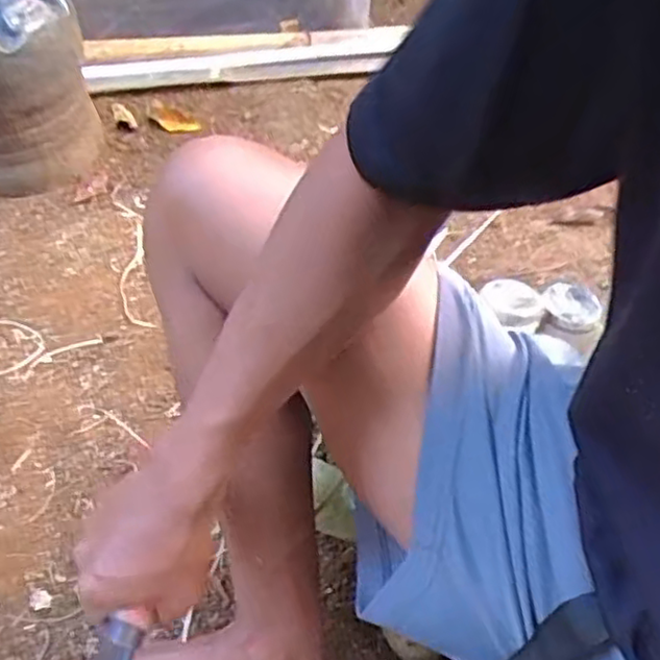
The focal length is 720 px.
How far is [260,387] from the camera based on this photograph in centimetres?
38.7

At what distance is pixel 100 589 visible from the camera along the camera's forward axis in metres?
0.41

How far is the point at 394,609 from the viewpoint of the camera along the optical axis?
46.4 cm

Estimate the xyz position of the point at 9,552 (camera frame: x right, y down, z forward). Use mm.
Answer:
(-330, 228, 704)

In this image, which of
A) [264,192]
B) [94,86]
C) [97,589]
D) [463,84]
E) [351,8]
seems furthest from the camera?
[351,8]

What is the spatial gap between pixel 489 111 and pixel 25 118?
88.0cm

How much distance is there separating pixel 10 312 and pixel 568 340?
0.70 m

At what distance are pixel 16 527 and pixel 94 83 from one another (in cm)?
85.4

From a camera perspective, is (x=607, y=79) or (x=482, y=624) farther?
(x=482, y=624)

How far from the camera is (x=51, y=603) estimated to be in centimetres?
67.4

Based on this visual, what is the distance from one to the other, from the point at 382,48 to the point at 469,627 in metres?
1.16

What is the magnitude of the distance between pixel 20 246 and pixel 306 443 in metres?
0.68

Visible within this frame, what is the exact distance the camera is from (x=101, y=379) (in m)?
0.86

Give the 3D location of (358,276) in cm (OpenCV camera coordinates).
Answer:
(1.4, -2.7, 37.2)

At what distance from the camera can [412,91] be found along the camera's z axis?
0.32 metres

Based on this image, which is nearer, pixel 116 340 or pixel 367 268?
pixel 367 268

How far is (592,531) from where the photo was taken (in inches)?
14.20

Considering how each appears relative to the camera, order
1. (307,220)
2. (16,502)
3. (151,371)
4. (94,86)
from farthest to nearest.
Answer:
(94,86)
(151,371)
(16,502)
(307,220)

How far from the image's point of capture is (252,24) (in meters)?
1.57

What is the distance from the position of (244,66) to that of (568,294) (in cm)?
84.6

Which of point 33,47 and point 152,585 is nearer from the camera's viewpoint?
point 152,585

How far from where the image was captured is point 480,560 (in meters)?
0.43

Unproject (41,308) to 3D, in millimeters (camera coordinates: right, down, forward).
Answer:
(-387, -29, 944)
